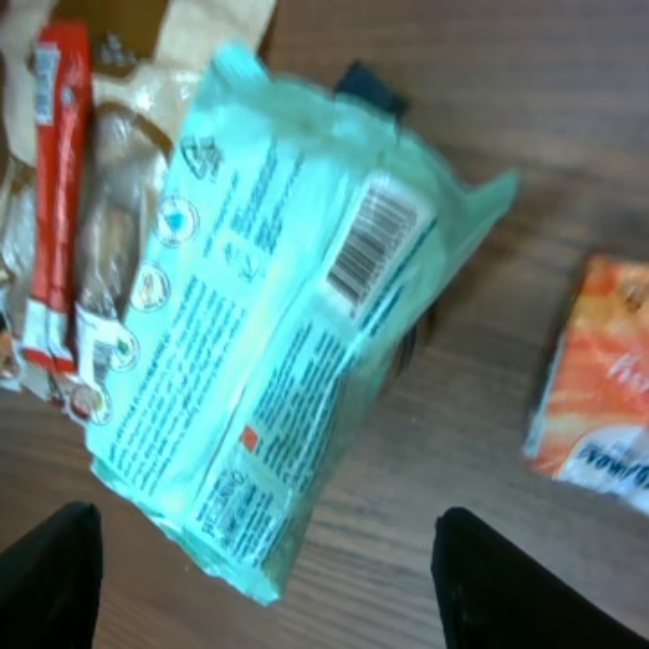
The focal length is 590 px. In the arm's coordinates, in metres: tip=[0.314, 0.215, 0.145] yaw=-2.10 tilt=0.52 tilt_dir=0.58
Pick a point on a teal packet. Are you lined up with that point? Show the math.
Teal packet: pixel (319, 228)
Where the gripper would land: (451, 342)
Gap right in the picture: about -0.010 m
Gap up in the picture: about 0.047 m
Picture right, in the arm's axes = (cos(yaw), sin(yaw)) = (cos(-2.10), sin(-2.10)) = (-0.505, -0.863)
Picture up, in the arm's axes = (-sin(yaw), cos(yaw)) = (0.863, -0.505)
Move = gap right * picture right + gap up * picture up = -0.010 * (-0.505, -0.863) + 0.047 * (0.863, -0.505) = (0.046, -0.015) m
Goal = tip + move = (0.314, 0.215) + (0.046, -0.015) = (0.360, 0.200) m
Length of the move = sqrt(0.046^2 + (-0.015)^2) = 0.048 m
Lined up (within 0.02 m)? 0.048 >= 0.02, so no
